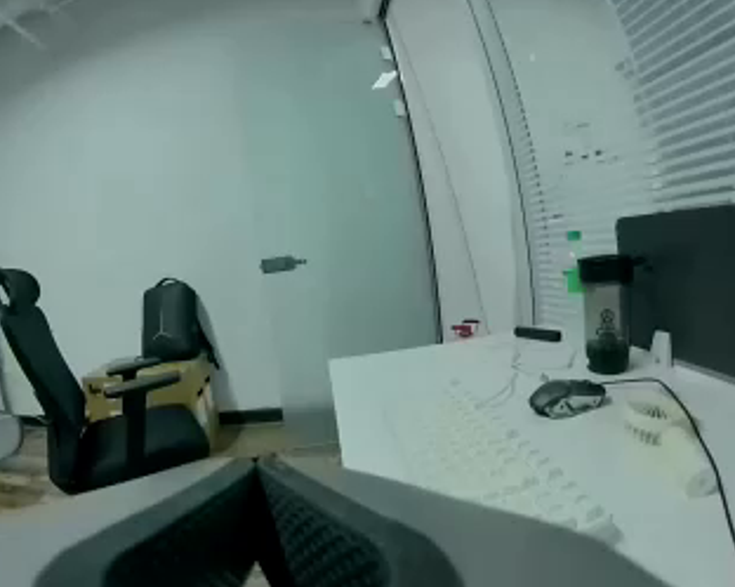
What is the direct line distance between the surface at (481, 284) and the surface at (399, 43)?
Approx. 1484 mm.
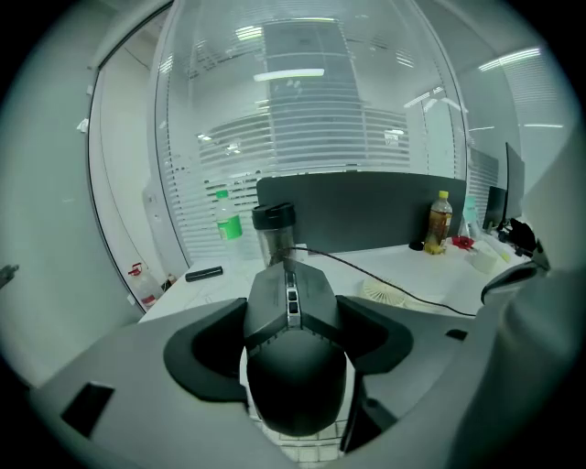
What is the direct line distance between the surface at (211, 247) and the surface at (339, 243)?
Approx. 449 mm.
